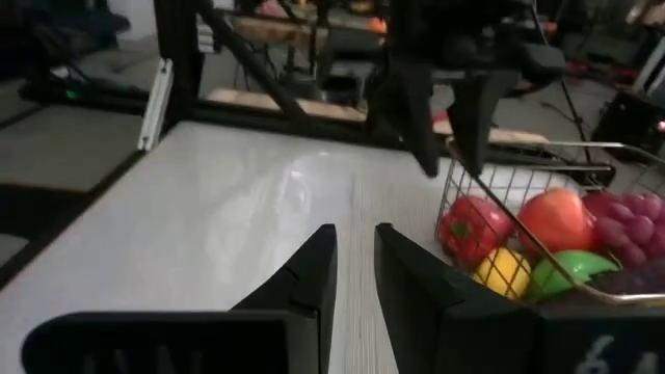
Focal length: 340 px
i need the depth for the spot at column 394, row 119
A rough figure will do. 26 centimeters
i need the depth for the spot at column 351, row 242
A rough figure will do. 40 centimeters
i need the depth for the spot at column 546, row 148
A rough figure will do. 65 centimeters
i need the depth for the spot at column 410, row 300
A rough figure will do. 7 centimeters
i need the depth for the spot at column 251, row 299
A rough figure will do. 6 centimeters
